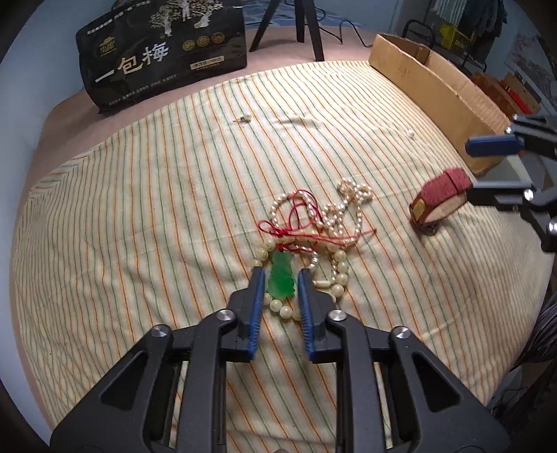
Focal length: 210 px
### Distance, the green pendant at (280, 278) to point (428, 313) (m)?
0.113 meters.

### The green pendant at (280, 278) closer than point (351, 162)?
Yes.

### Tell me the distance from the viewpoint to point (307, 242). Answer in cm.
13.7 centimeters.

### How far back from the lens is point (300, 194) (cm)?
15.3 centimeters.

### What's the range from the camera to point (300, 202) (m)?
0.151 meters.

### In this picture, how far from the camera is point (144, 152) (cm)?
16.8 centimeters.

